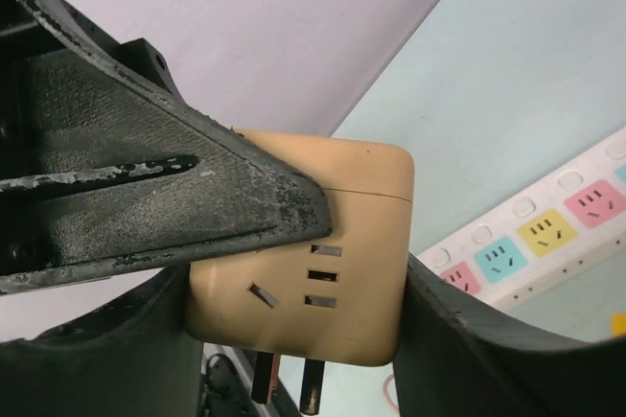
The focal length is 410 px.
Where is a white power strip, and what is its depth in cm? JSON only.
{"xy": [625, 189], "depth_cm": 31.2}
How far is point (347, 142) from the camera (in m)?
0.10
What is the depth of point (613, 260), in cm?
31.9
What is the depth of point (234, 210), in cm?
9.4
